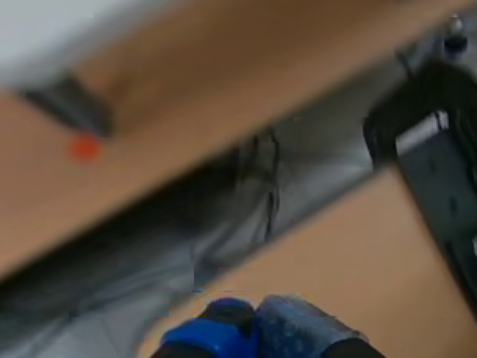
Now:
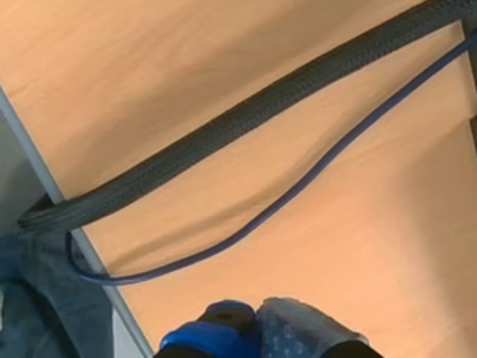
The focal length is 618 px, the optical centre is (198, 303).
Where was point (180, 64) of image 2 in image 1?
out of view
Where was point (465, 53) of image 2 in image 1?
out of view
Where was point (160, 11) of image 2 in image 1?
out of view
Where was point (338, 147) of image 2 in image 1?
out of view
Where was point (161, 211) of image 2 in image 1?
out of view
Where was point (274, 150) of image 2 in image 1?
out of view
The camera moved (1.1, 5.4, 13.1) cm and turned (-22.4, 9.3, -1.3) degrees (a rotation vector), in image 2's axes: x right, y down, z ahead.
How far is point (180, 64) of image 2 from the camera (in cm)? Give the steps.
In image 1: out of view, so can't triangulate
Depth by eye ~ 32.5 cm
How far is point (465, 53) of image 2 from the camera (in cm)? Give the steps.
In image 1: out of view, so can't triangulate
Depth by eye ~ 33.3 cm
